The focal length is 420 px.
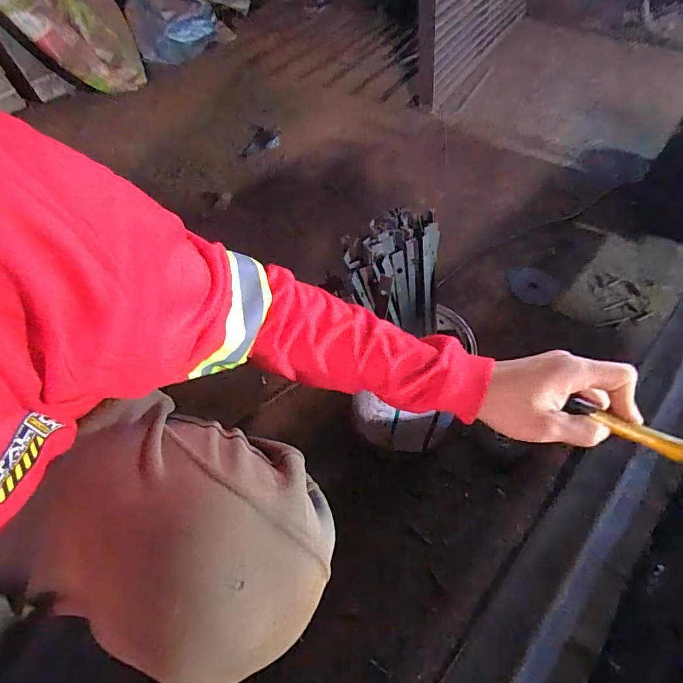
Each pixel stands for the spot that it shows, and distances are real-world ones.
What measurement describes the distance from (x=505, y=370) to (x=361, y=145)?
1.04m

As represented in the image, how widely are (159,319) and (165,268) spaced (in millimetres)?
32

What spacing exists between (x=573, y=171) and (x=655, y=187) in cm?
19.6

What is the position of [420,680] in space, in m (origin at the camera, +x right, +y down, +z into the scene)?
(0.097, 0.419, 0.523)

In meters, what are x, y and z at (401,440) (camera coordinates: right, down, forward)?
(0.096, 0.157, 0.674)

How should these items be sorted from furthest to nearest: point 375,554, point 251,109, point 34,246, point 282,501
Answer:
point 251,109, point 375,554, point 282,501, point 34,246

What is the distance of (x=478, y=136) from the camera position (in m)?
1.27

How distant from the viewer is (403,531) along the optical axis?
634 millimetres

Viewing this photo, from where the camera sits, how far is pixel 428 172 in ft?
3.74

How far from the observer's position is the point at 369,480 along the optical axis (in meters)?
0.67

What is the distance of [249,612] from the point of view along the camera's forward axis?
0.22 metres

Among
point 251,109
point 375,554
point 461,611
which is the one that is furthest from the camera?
point 251,109

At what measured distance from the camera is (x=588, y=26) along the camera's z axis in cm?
179.4

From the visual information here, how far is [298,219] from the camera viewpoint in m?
0.98

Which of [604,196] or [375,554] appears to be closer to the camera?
[375,554]

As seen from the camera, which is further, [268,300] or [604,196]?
[604,196]

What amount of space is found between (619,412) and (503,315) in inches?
22.80

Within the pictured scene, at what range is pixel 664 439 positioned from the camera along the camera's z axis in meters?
0.32

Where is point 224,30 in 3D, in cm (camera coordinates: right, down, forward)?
(-46.2, -122.6, 167.0)

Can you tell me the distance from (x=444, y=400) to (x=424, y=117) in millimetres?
1234

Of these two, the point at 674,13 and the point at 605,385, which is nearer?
the point at 605,385

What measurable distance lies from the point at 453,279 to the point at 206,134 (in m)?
0.84

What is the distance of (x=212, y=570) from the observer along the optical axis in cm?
22.1
